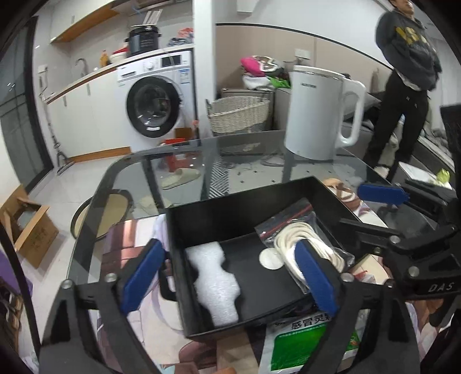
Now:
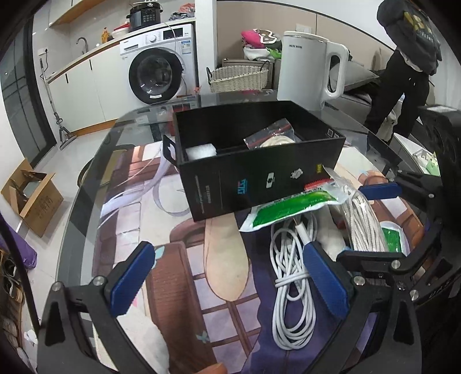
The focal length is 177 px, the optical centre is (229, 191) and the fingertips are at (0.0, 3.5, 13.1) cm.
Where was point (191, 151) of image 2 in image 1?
[192, 254]
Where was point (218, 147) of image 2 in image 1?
[224, 238]
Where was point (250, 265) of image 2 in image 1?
out of view
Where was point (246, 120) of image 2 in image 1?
[256, 206]
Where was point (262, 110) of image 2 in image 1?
[276, 194]
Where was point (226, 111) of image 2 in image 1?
[231, 200]
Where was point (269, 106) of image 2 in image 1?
[284, 188]
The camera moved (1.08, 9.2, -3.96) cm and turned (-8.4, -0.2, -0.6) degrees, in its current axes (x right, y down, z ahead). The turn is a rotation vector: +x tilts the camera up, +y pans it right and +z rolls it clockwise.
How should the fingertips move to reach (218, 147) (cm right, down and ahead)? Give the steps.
Match in image 1: (224, 238)
Lens distortion: small
With the camera's turn undone = (224, 238) rotated by (8.4, 0.2, 0.6) degrees = (224, 211)
Parallax in y = 211 - 147 = 64 px
Pixels from centre = 211 - 191 = 20 px
Depth = (focal length × move down - pixels from centre × move ahead) / parallax = (177 × 9.2 - 20 × (-3.96)) / 64 = (1628.4 - (-79.2)) / 64 = 1707.6 / 64 = 26.7 cm
Right of the camera ≈ -1.6 cm
Down from the camera ≈ -6.8 cm
Offset = (right, down, depth) - fingertips = (-1.6, -6.8, 26.7) - (0.0, 3.5, 13.1) = (-1.6, -10.3, 13.6) cm
Is that point where the fingertips would close? no
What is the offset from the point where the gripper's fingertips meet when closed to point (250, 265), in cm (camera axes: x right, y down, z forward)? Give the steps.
Match in image 1: out of view, so can't triangulate
Depth by eye ≈ 14.5 cm
Right of the camera ≈ 1.9 cm
Down from the camera ≈ 6.6 cm
Offset = (right, down, depth) - fingertips = (1.9, 6.6, 14.5) - (0.0, 3.5, 13.1) = (1.9, 3.1, 1.4) cm
Is that point where the fingertips would close? no
